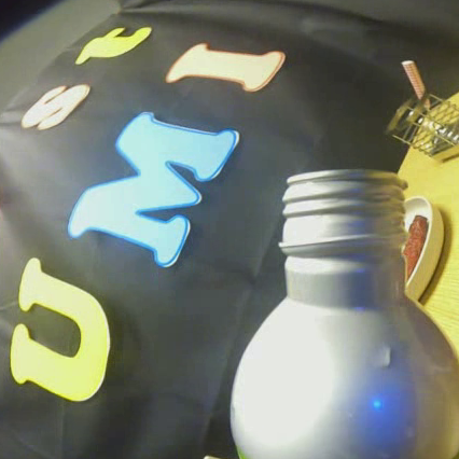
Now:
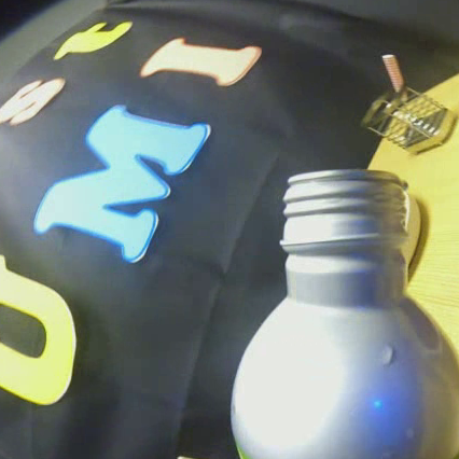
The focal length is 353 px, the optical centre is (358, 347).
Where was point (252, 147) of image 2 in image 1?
[281, 154]
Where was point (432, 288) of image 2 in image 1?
[450, 303]
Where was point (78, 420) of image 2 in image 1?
[108, 417]
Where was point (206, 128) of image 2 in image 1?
[234, 135]
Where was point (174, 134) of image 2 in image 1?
[202, 140]
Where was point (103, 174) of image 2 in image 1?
[135, 180]
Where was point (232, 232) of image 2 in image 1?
[262, 239]
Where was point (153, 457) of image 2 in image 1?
[181, 455]
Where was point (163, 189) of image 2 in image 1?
[194, 195]
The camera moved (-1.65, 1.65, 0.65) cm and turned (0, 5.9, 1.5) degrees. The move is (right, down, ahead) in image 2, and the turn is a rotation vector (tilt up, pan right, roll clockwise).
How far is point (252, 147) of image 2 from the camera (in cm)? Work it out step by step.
Same point in image 1: (281, 154)
Lens distortion: too large to triangulate
Estimated depth ~ 57.7 cm
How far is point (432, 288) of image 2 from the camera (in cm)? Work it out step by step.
Same point in image 1: (450, 303)
Lens distortion: too large to triangulate
Estimated depth ~ 34.7 cm
